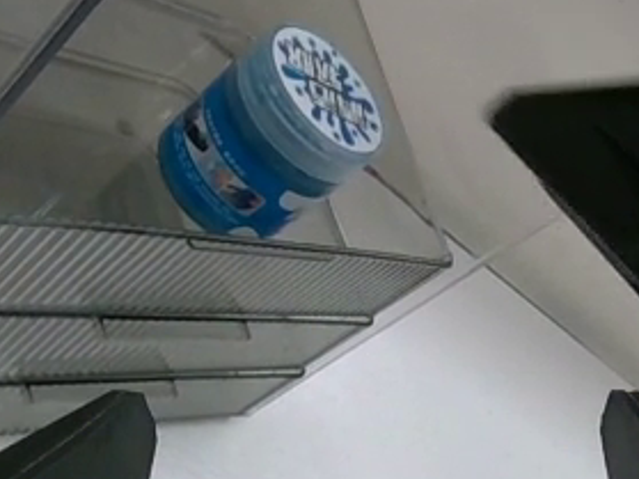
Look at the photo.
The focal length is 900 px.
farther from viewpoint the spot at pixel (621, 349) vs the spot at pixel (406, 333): The spot at pixel (621, 349).
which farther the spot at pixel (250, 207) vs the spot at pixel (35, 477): The spot at pixel (250, 207).
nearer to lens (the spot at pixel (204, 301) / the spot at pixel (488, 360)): The spot at pixel (204, 301).
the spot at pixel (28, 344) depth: 299 millimeters.
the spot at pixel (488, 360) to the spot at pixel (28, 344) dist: 475 millimeters.
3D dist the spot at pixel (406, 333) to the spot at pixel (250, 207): 310 millimeters.
